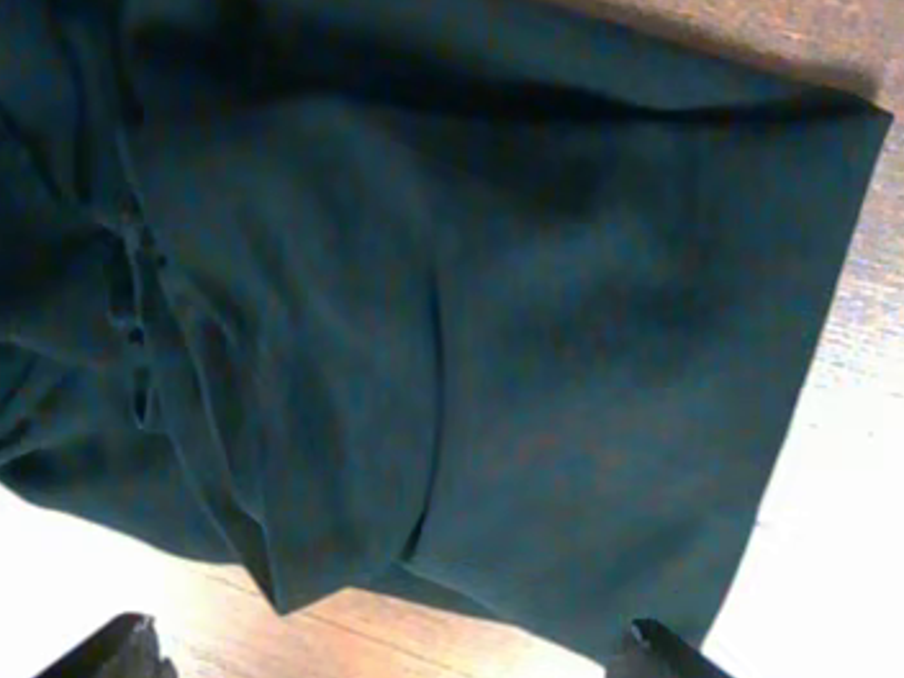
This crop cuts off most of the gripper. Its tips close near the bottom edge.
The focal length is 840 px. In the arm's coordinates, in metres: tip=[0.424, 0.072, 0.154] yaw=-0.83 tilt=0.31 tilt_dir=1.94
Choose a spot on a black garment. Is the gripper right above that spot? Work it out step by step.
Black garment: at (211, 227)
Spot straight below the gripper: (529, 338)
Offset right in the image ≈ -0.082 m
Offset up in the image ≈ 0.026 m
Image right, in the arm's axes = (cos(yaw), sin(yaw)) = (cos(-0.83), sin(-0.83)) = (0.675, -0.738)
Image up, in the arm's axes = (-sin(yaw), cos(yaw)) = (0.738, 0.675)
Move = offset right × image right + offset up × image up = -0.082 × (0.675, -0.738) + 0.026 × (0.738, 0.675) = (-0.036, 0.078) m
Target = tip + move = (0.424, 0.072) + (-0.036, 0.078) = (0.388, 0.150) m
Distance to move = √((-0.036)² + 0.078²) = 0.086 m
Lined up (within 0.02 m)? 0.086 ≥ 0.02, so no
